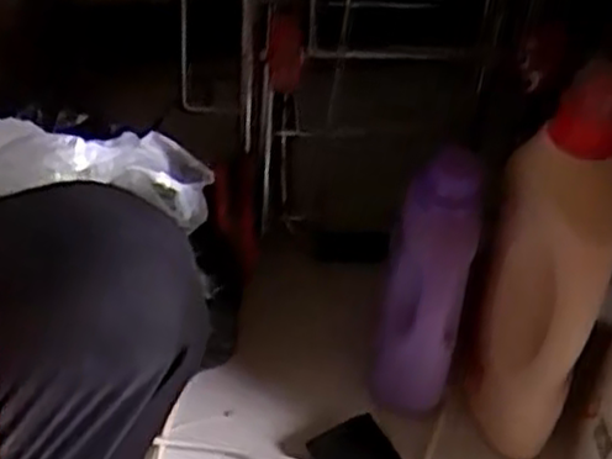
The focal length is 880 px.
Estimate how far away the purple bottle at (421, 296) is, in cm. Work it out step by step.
Opposite edges: (458, 145), (397, 411)
True size ≈ 25.8 cm
Size in pixels = √((458 - 397)² + (411 - 145)²) = 273 px
Depth = focal length × true size / size in pixels = 880 × 25.8 / 273 = 83.2 cm
